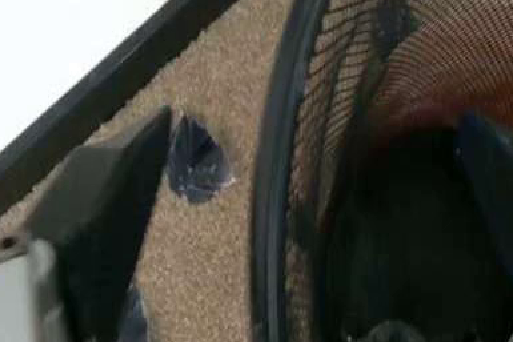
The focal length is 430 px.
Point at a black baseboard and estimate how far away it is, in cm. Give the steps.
Location: (91, 103)
Endpoints: (119, 45), (150, 79)
Size in the image = sqrt((150 - 119)^2 + (79 - 45)^2) = 46 px
Real size ≈ 3.9 cm
Depth = focal length * real size / size in the image = 430 * 3.9 / 46 = 36.5 cm
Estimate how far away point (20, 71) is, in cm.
28.7
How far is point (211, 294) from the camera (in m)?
0.344
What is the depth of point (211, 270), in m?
0.348
